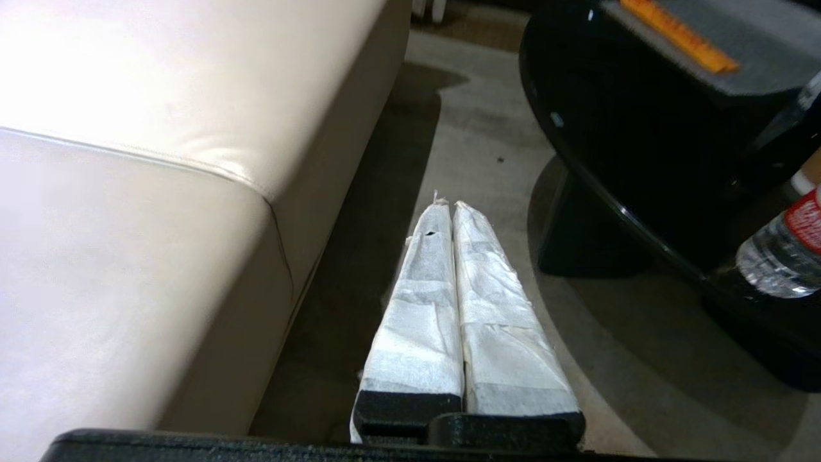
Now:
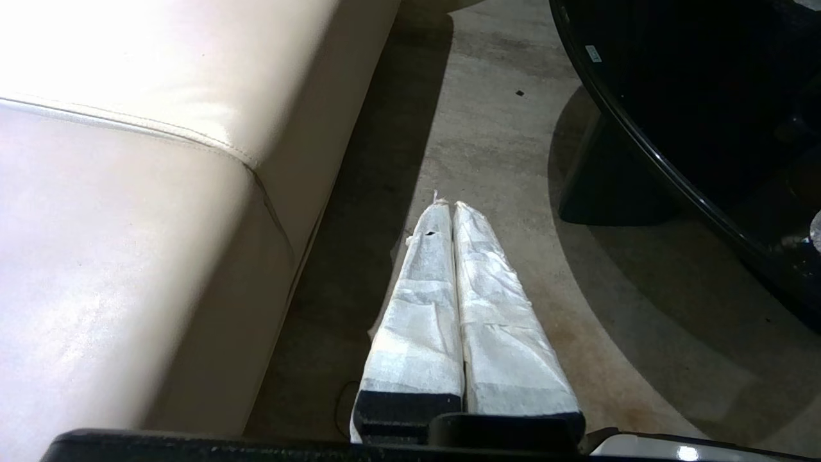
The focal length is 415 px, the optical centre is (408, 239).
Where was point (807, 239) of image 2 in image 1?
[734, 267]
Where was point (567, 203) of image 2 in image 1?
[545, 255]
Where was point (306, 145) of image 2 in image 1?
[312, 189]
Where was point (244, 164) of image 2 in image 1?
[262, 197]
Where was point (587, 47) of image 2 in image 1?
[552, 114]
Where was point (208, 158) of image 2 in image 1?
[232, 190]
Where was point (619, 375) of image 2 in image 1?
[600, 419]
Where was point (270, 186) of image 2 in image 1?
[282, 218]
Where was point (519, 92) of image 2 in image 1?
[500, 159]
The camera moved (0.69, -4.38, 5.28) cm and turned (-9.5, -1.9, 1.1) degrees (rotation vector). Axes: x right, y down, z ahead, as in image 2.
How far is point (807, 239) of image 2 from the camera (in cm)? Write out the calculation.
In image 1: (734, 267)
Lens distortion: small
Corrected for the turn = (734, 267) rotated by (9.5, 1.9, -1.1) degrees = (758, 191)
Shift in x = 758 - 807 = -49 px
Pixels from centre = 758 - 408 = 350 px
Depth = (focal length × move right - pixels from centre × move ahead) / shift = (415 × 0.69 - 350 × 5.28) / (-49) = (286.35 - 1848) / (-49) = -1561.65 / (-49) = 31.9 cm
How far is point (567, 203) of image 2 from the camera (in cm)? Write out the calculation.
In image 1: (545, 255)
Lens distortion: small
Corrected for the turn = (545, 255) rotated by (9.5, 1.9, -1.1) degrees = (561, 183)
Shift in y = 183 - 203 = -20 px
Pixels from centre = 183 - 239 = -56 px
Depth = (focal length × move down - pixels from centre × move ahead) / shift = (415 × (-4.38) - (-56) × 5.28) / (-20) = (-1817.7 - (-295.68)) / (-20) = -1522.02 / (-20) = 76.1 cm
